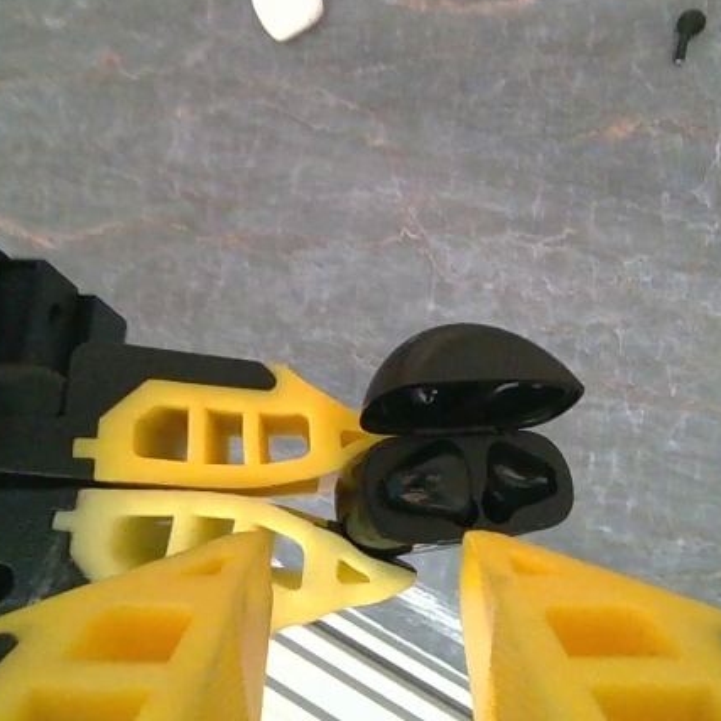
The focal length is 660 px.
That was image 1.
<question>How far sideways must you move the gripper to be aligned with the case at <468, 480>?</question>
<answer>right by 2.0 centimetres</answer>
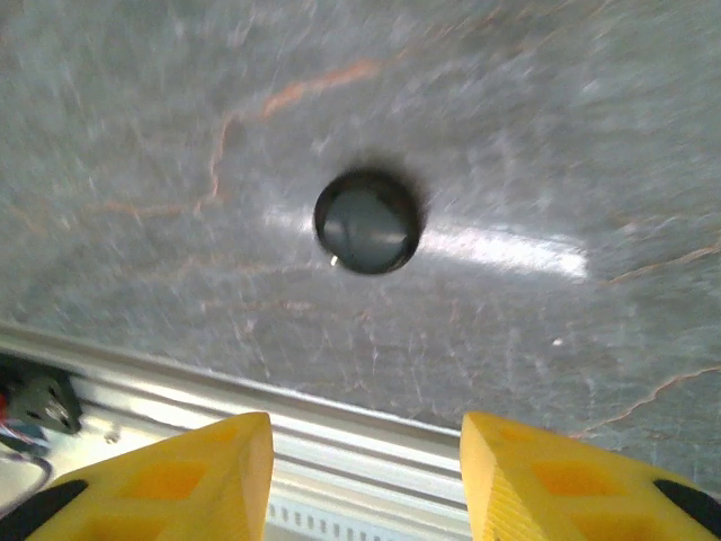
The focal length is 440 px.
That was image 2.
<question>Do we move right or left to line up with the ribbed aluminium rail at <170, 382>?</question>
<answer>left</answer>
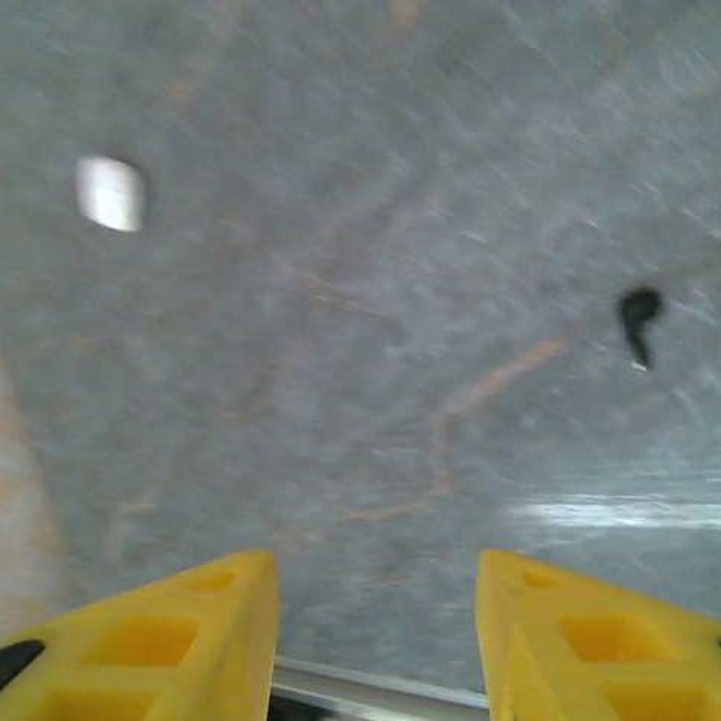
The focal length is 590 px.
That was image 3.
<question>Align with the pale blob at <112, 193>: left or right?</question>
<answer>left</answer>
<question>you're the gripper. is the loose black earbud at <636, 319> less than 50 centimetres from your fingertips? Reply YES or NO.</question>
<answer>YES</answer>
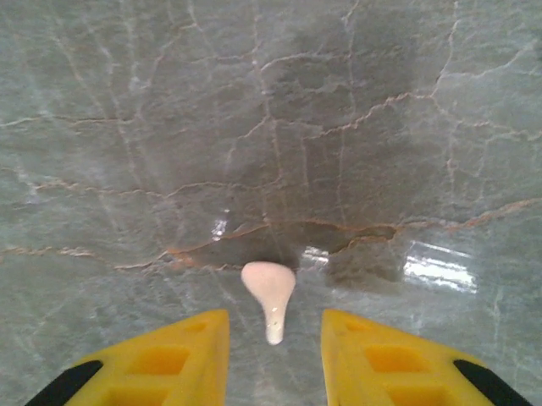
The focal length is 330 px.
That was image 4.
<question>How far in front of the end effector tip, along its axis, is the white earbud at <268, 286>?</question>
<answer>around 0.9 centimetres</answer>
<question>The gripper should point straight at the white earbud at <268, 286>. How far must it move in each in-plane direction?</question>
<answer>left by 0.2 centimetres, up by 0.6 centimetres</answer>
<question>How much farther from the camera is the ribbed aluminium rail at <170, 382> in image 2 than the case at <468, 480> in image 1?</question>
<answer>18.6 centimetres</answer>
